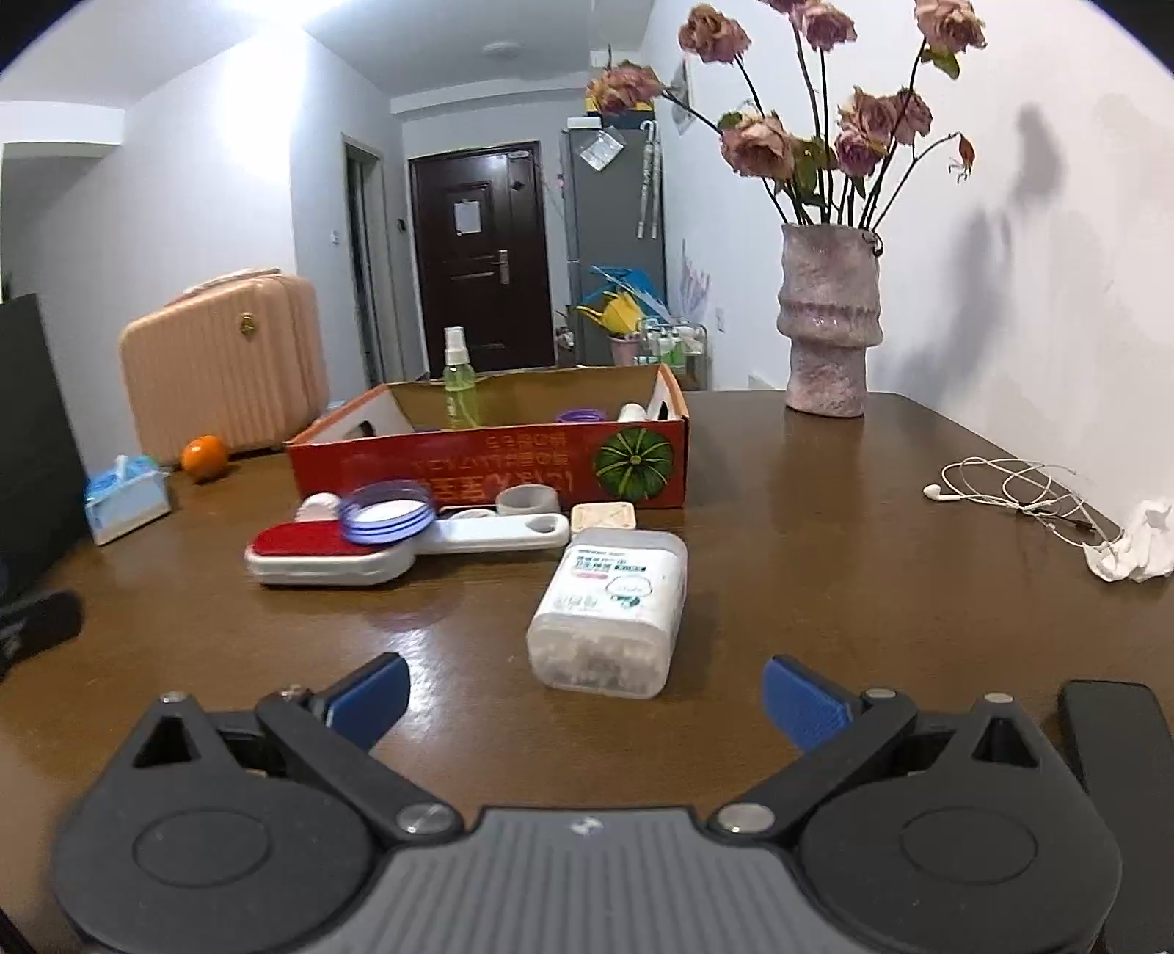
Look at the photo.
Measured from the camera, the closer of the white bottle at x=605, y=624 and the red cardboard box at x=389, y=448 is the white bottle.
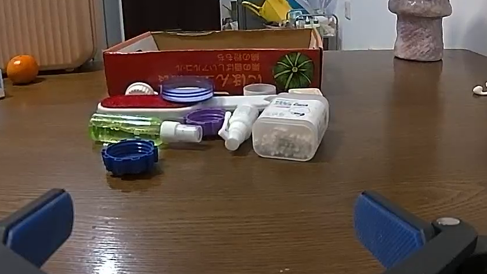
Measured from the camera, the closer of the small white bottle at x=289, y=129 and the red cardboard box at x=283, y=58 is the small white bottle.
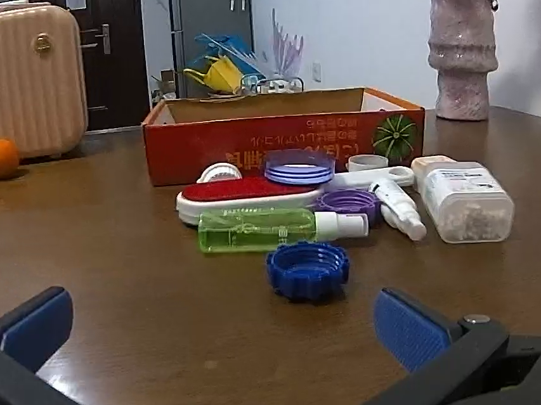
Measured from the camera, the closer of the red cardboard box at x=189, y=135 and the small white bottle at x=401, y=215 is the small white bottle.
